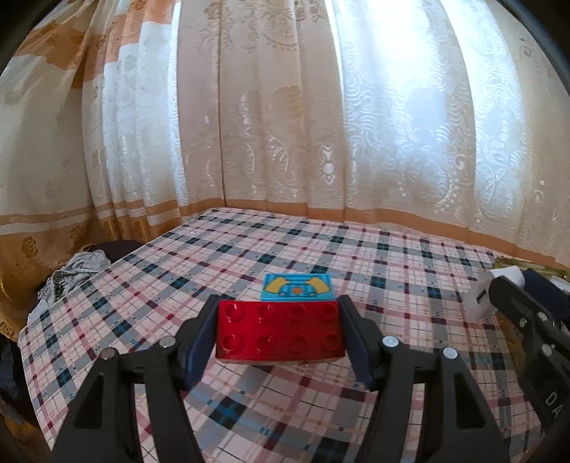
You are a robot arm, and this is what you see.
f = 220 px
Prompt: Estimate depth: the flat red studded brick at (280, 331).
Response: 10 centimetres

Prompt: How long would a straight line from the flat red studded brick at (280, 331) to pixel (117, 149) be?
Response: 94 centimetres

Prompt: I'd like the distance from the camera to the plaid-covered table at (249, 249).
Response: 36 centimetres

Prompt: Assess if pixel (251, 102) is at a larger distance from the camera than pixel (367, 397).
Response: Yes

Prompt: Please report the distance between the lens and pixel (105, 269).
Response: 31 centimetres

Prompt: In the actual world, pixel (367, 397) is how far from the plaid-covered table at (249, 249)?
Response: 28 centimetres

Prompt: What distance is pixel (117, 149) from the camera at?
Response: 63 centimetres

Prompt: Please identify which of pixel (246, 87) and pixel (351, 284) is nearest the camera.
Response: Pixel (351, 284)

